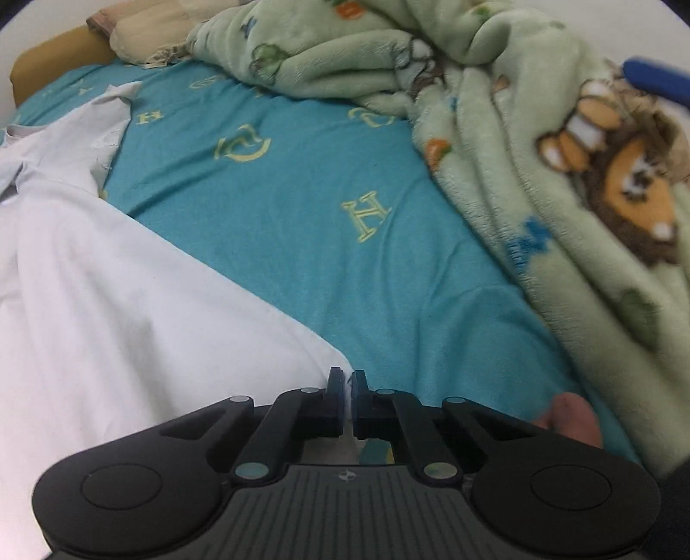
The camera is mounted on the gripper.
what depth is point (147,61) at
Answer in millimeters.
It's about 532 mm away.
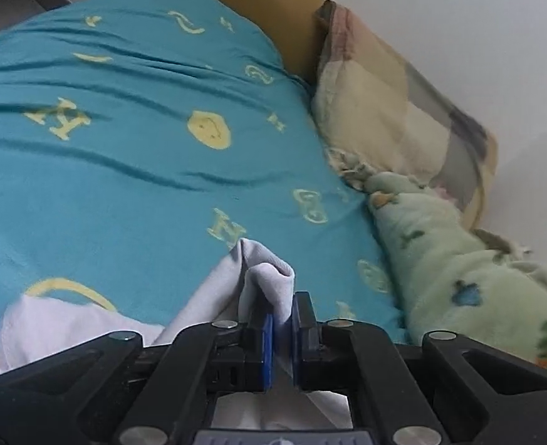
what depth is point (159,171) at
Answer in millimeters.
It's about 412 mm away.
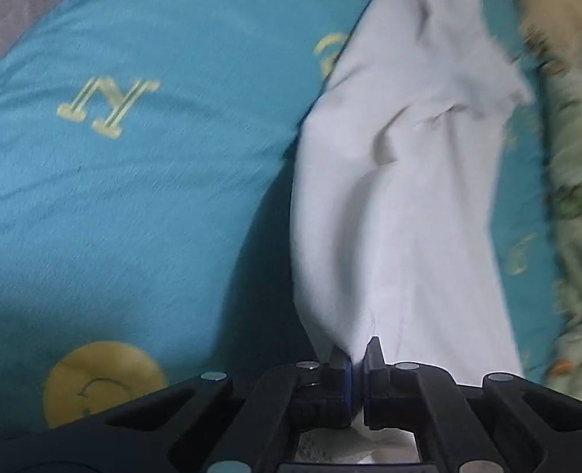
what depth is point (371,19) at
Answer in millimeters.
It's about 390 mm away.
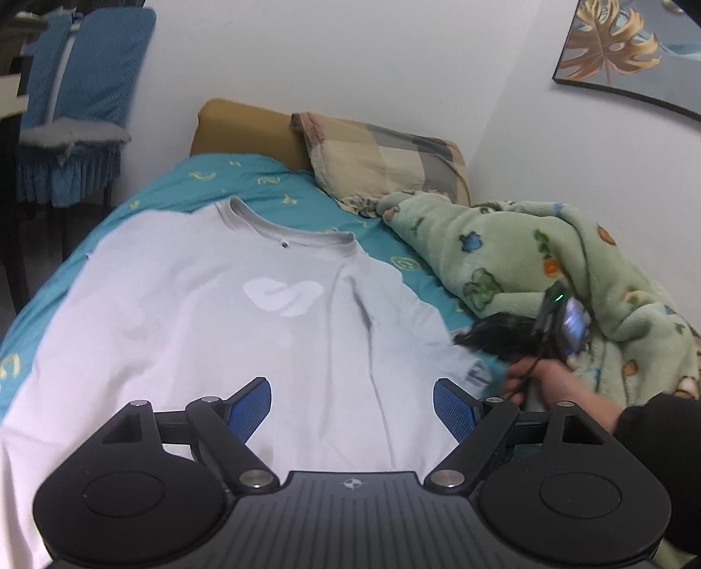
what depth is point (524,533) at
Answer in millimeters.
It's about 40 mm away.
